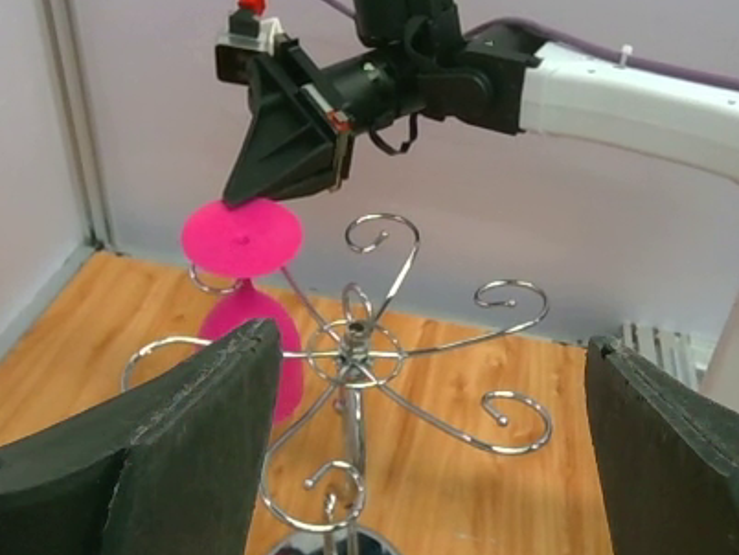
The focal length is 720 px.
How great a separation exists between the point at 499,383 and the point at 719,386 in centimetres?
33.7

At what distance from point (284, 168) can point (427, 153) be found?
15.12 inches

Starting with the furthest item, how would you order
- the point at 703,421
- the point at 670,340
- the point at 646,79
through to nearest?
the point at 670,340 → the point at 646,79 → the point at 703,421

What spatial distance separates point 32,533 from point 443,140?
0.80 metres

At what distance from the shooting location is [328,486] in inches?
28.85

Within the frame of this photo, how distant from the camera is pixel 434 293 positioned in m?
0.98

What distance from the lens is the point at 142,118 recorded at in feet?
2.97

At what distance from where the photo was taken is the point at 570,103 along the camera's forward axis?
0.47 meters

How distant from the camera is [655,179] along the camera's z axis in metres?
0.80

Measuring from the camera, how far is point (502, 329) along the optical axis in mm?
914

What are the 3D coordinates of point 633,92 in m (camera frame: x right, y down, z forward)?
(0.172, -0.121, 0.452)

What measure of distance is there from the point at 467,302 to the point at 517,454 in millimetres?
255

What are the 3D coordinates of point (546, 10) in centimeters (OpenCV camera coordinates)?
(18.0, -27.1, 70.4)

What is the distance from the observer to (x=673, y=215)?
32.27 inches

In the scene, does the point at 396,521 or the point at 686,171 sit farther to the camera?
the point at 686,171

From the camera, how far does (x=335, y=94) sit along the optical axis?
1.645 feet

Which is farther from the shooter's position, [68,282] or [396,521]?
[68,282]

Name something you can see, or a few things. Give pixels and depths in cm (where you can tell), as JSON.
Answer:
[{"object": "glass", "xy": [243, 239]}, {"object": "rack", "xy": [355, 355], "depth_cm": 43.1}]
